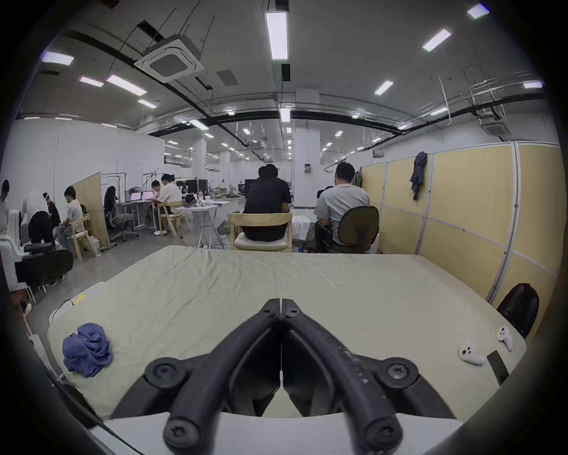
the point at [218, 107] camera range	5.4 metres
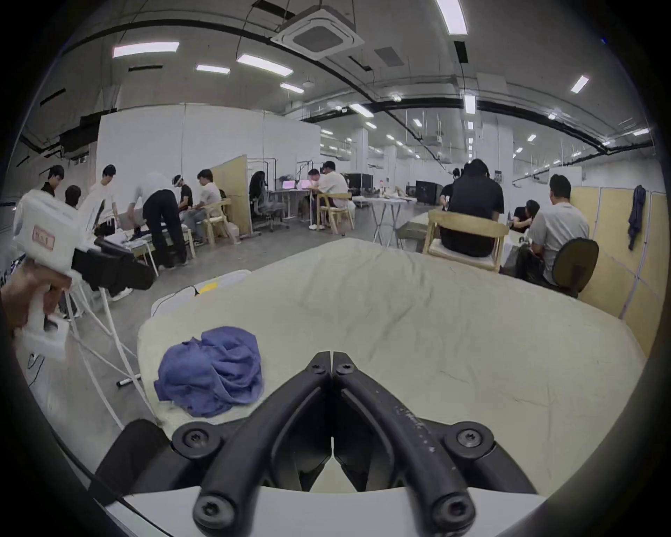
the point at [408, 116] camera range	5.7 metres
